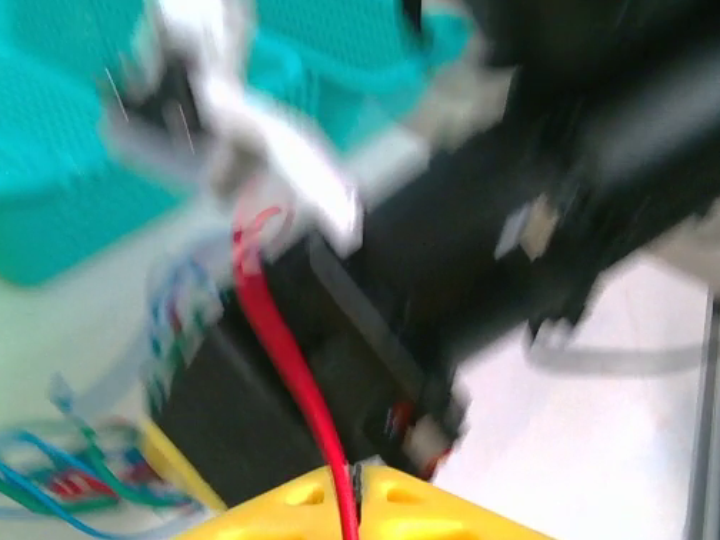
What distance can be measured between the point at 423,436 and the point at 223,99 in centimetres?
9.3

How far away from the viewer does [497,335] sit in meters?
0.14

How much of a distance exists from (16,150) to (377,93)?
0.28 metres

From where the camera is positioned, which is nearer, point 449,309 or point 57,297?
point 449,309

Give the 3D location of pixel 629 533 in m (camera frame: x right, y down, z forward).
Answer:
(0.151, 0.148, 0.311)

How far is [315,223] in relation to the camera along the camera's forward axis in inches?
5.48

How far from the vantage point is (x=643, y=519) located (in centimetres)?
32.1

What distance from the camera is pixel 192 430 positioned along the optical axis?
0.485 ft

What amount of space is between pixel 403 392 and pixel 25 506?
8.02 inches

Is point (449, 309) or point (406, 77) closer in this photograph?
point (449, 309)

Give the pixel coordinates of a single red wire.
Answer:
(293, 367)

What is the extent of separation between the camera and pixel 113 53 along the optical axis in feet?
1.58

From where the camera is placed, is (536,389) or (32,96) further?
(32,96)

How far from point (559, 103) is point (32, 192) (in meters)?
0.22

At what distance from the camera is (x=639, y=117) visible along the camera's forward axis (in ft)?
0.41

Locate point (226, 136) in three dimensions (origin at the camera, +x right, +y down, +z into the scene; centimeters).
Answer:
(-3.3, -3.3, 14.0)

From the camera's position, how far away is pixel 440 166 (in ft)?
0.47

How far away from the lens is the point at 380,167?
54.4cm
